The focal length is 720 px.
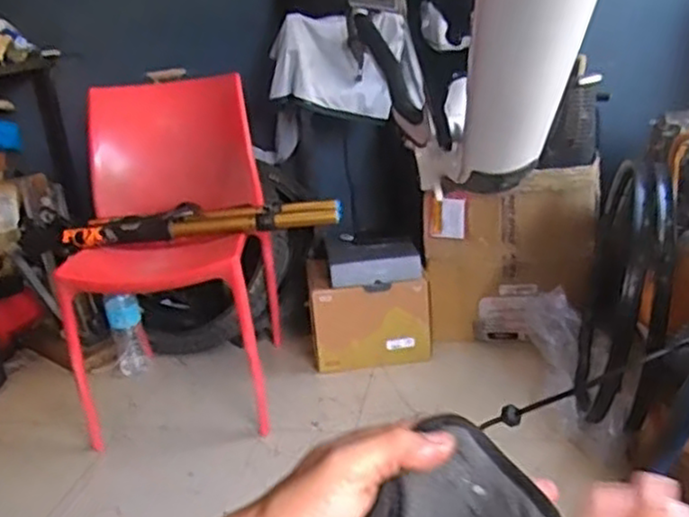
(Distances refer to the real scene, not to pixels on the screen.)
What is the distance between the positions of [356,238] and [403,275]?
21.8 centimetres

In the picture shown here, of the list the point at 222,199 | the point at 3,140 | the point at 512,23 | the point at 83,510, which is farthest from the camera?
the point at 3,140

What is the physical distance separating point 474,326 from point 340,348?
39.2 centimetres

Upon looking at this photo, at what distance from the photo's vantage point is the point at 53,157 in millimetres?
2535

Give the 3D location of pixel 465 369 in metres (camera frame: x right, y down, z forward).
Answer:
(0.325, 0.299, 1.940)

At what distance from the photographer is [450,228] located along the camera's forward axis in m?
1.91

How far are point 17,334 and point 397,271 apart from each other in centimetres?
119.1

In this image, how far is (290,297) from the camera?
2.18 meters

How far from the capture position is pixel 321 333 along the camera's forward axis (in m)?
1.90

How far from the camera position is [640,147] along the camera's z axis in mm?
1940

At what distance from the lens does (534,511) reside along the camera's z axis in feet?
1.28

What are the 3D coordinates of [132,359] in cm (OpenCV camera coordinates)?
(-60.9, 29.2, 207.6)

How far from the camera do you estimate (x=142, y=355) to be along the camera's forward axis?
6.844 feet

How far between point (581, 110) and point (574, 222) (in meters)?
0.30

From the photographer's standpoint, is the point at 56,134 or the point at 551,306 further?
the point at 56,134

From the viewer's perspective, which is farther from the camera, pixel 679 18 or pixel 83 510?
pixel 679 18

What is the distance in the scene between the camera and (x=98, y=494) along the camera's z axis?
1.57 meters

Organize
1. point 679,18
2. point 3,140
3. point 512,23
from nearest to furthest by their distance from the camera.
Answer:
point 512,23 → point 679,18 → point 3,140

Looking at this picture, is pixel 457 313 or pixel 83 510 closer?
pixel 83 510

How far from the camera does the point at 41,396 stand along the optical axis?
6.581 ft

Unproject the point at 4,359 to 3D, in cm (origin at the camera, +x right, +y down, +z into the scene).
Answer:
(-100.8, 30.0, 213.6)

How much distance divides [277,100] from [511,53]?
5.358 ft

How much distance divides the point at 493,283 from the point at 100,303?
1102 millimetres
